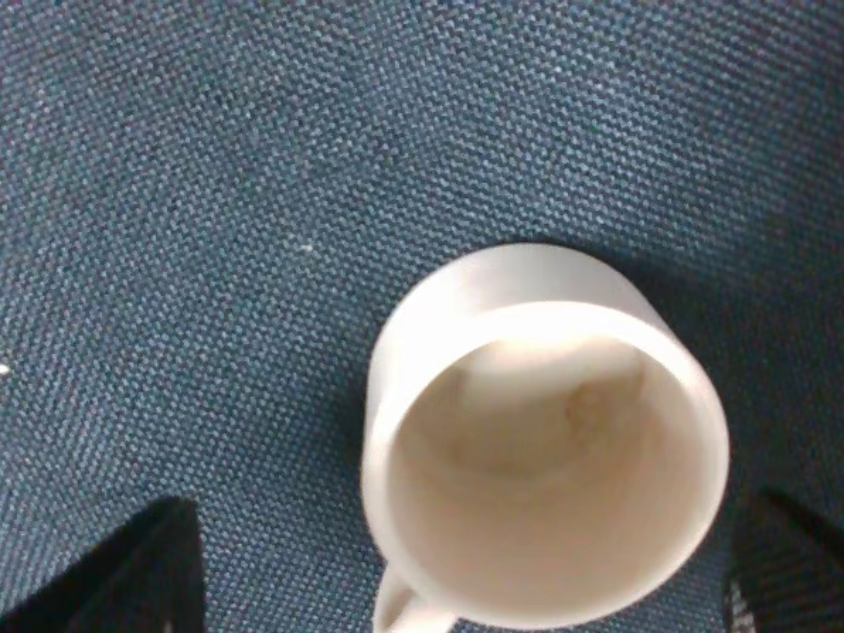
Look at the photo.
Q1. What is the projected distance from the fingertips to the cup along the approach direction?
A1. 0.038 m

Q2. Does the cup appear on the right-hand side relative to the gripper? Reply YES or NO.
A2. YES

